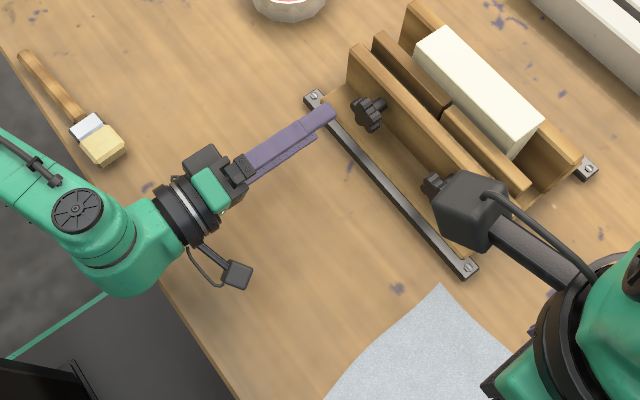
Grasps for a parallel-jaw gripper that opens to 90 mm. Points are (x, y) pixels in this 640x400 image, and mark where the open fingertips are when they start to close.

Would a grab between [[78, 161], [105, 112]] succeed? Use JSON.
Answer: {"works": true}

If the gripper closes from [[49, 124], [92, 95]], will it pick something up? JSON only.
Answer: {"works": true}

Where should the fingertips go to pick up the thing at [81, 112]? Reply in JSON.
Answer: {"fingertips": [[54, 115], [82, 97]]}

